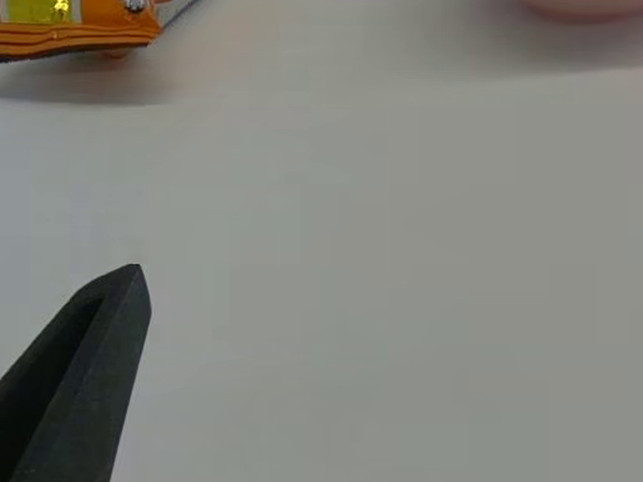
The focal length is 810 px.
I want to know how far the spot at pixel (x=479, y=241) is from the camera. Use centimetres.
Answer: Approx. 28.8 cm.
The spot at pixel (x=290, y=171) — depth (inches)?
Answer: Approx. 13.5 in.
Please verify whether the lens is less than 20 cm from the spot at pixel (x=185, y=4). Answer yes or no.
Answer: No.
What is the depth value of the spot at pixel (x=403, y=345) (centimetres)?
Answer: Approx. 25.2 cm.
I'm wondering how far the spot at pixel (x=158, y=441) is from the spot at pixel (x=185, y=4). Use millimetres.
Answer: Approx. 312 mm.
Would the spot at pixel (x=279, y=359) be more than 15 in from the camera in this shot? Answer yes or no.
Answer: No.
